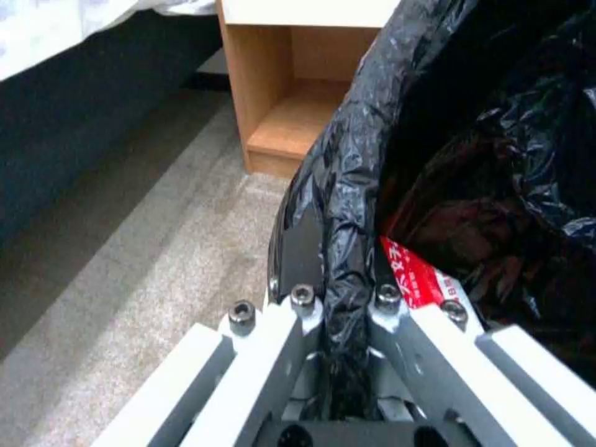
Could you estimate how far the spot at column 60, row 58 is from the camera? 44.4 centimeters from the camera.
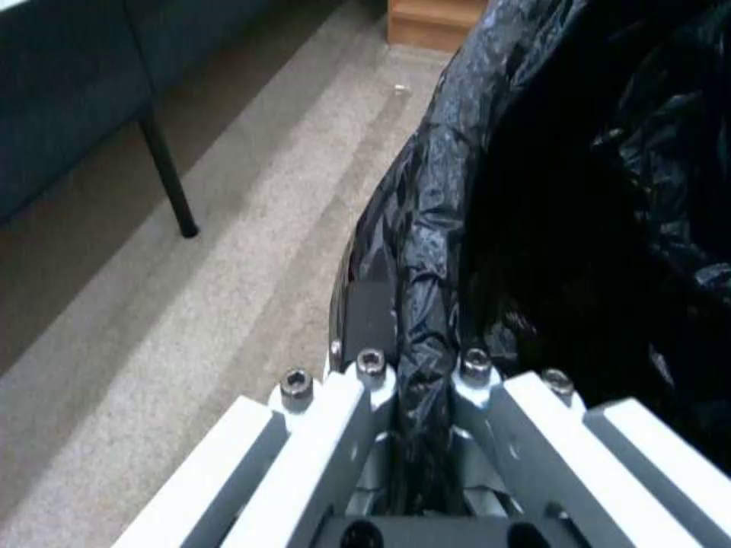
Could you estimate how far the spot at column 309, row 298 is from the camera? 54.7 centimeters from the camera.
